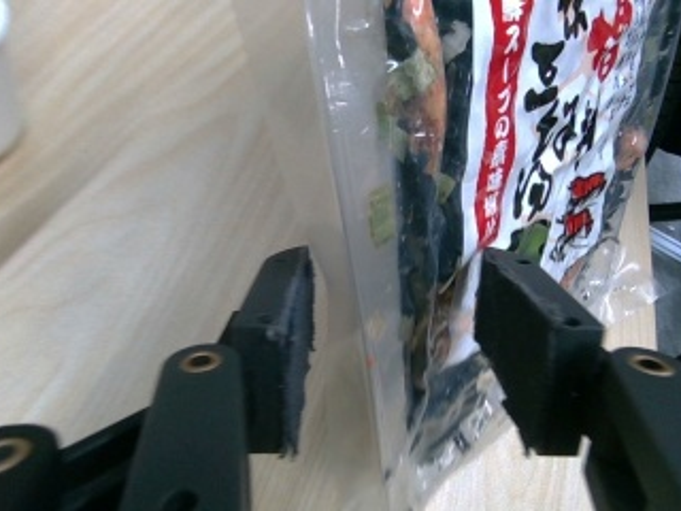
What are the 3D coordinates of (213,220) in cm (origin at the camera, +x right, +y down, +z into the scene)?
(-5.0, -1.4, 18.6)

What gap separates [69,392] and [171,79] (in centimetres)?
14.3

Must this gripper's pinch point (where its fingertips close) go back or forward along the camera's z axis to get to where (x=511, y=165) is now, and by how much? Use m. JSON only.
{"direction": "forward", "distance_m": 0.019}

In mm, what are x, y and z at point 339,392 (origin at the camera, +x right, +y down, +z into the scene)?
(0, 50, 167)

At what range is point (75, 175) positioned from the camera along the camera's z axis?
0.178m

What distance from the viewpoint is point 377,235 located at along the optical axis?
0.343 ft

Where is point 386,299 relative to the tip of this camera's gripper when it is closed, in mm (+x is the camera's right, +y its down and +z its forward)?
(-2, 4, 4)

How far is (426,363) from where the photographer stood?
0.443 ft

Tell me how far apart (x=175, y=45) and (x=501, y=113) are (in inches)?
6.86

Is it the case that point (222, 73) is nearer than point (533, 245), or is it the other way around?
point (533, 245)

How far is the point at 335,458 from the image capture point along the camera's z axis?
6.13 inches

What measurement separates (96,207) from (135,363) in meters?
0.062

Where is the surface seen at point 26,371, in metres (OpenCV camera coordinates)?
(-0.095, 0.035, 0.142)

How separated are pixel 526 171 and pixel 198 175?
129 mm

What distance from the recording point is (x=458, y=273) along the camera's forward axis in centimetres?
11.6

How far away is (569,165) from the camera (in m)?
0.151

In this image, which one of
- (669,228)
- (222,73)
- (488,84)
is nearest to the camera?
(488,84)

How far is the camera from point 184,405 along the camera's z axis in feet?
0.190

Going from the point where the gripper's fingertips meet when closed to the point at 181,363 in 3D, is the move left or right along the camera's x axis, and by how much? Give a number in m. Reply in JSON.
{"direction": "left", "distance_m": 0.036}

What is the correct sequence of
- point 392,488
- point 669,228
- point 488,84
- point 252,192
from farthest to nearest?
point 669,228 → point 252,192 → point 392,488 → point 488,84

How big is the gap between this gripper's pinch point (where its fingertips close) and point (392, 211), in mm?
18

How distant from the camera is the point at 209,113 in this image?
0.696ft

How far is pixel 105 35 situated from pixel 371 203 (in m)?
0.190

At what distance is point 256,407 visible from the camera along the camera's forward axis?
0.073 meters

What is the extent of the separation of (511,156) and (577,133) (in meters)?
0.035

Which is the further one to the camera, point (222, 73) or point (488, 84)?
point (222, 73)
